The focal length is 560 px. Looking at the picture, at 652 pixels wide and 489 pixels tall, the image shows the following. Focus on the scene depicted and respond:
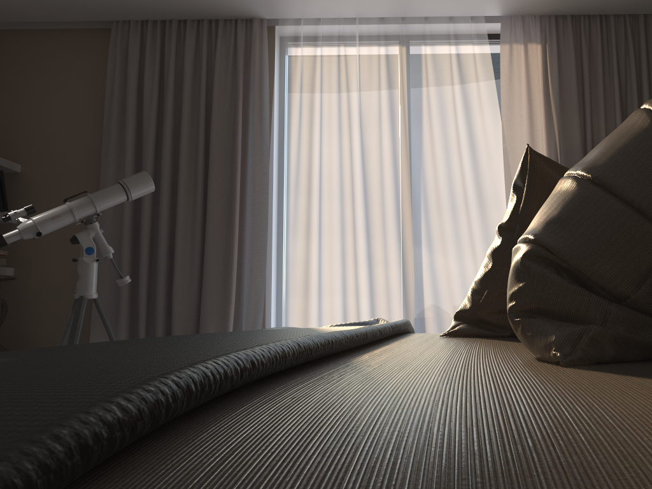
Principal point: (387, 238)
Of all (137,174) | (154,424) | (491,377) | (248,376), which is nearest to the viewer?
(154,424)

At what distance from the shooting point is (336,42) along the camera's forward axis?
357 cm

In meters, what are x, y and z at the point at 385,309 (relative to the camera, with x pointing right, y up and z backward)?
(-0.01, -0.42, -3.33)

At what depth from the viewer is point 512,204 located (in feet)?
3.86

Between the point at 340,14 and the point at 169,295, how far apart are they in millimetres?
2014

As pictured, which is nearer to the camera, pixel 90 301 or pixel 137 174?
pixel 137 174

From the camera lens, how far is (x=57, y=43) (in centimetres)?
364

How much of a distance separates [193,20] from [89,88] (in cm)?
81

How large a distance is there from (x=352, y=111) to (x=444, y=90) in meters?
0.60

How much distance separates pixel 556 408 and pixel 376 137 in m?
3.17

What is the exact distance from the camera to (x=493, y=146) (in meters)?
3.50

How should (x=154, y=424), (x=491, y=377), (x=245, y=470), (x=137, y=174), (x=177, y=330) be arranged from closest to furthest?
(x=245, y=470)
(x=154, y=424)
(x=491, y=377)
(x=137, y=174)
(x=177, y=330)

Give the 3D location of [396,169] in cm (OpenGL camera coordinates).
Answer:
(6, 43, -345)

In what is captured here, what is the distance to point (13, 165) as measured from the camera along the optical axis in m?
3.48

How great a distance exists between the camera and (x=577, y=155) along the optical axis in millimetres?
3394

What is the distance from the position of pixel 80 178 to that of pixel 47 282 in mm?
674

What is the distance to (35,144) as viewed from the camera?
3565 mm

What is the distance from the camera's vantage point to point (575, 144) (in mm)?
3409

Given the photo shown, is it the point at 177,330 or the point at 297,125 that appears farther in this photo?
the point at 297,125

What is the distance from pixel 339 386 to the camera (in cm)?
48

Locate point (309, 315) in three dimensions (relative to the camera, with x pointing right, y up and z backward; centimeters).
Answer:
(-48, -47, -340)

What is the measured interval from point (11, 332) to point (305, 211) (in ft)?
6.38

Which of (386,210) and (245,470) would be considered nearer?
(245,470)
